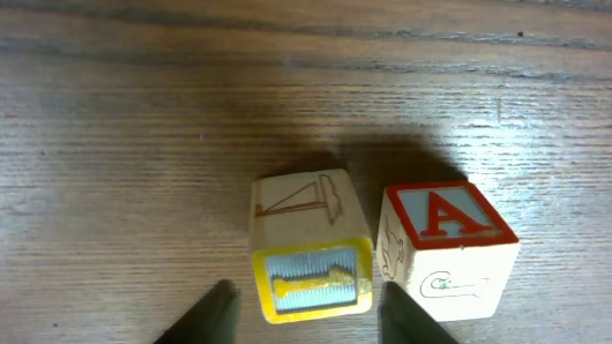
**Question:** For this image, determine the depth of pixel <465, 304>.
(A) 11.0cm
(B) 2.5cm
(C) 5.3cm
(D) 22.9cm
**Answer:** A

**Question:** For this image, determine the depth of pixel <9, 249>.
(A) 7.2cm
(B) 12.2cm
**Answer:** B

**Question:** For this image, determine the depth of pixel <162, 255>.
(A) 7.8cm
(B) 12.9cm
**Answer:** B

**Question:** For this image, determine the depth of pixel <601, 264>.
(A) 22.5cm
(B) 49.8cm
(C) 15.1cm
(D) 33.5cm
**Answer:** C

**Question:** For this image, determine the depth of pixel <388, 167>.
(A) 25.5cm
(B) 11.7cm
**Answer:** B

**Question:** For this image, determine the depth of pixel <432, 28>.
(A) 3.3cm
(B) 5.6cm
(C) 9.5cm
**Answer:** C

**Question:** What distance separates pixel <40, 52> from the camera?
(A) 9.1cm
(B) 4.7cm
**Answer:** A

**Question:** how far between pixel <162, 255> and pixel <432, 28>
(A) 11.0cm
(B) 22.3cm
**Answer:** A

